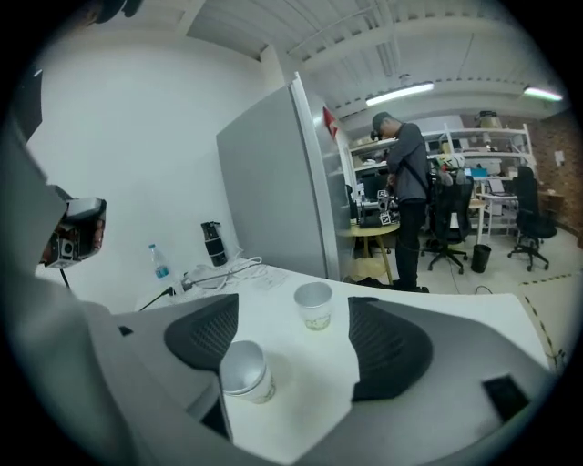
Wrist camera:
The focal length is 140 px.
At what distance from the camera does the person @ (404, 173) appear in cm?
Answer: About 82.6 centimeters
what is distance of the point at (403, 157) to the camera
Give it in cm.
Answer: About 79.0 centimeters
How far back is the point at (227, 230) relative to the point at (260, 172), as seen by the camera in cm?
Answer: About 25.0 centimeters
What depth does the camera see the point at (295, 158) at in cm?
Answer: About 46.7 centimeters
